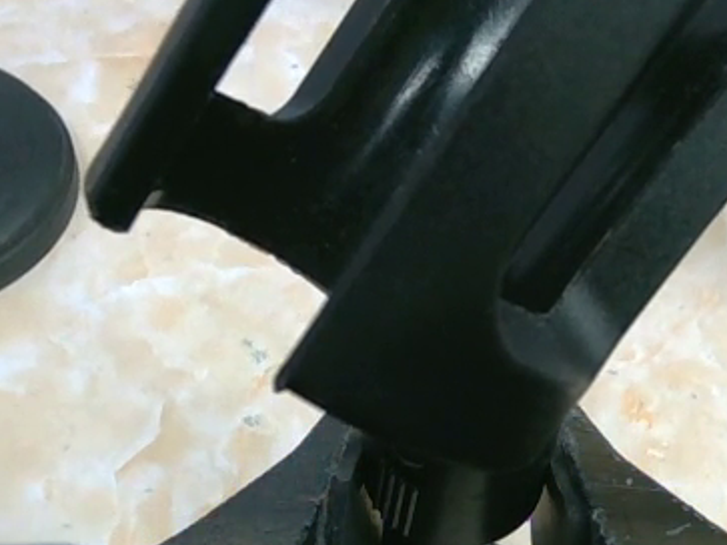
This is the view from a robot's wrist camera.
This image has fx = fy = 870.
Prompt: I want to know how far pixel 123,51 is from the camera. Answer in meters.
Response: About 0.371 meters

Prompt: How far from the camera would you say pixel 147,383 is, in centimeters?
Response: About 27.9 centimeters

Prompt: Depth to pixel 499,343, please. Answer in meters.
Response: About 0.081 meters

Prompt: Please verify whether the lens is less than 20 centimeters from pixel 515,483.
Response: Yes

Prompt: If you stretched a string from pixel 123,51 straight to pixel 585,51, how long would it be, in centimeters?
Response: About 33.0 centimeters

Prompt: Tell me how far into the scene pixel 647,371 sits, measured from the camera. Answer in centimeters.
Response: About 29.9 centimeters

